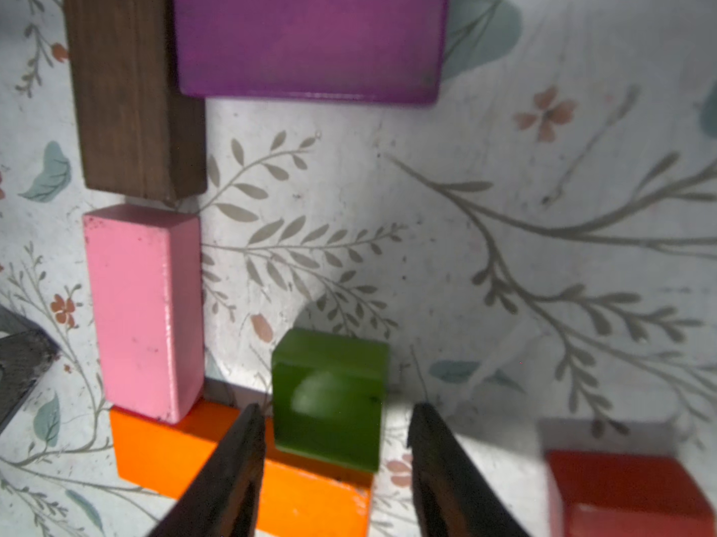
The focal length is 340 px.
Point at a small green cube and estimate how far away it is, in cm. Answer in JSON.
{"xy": [328, 370], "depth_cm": 8.6}
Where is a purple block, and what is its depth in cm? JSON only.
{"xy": [314, 15], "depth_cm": 6.8}
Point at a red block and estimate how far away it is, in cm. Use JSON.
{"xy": [614, 495], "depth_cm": 7.9}
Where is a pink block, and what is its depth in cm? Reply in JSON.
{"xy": [140, 242], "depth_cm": 9.3}
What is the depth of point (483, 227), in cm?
8.3
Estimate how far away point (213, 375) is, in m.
0.12
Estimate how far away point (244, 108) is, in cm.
9.2
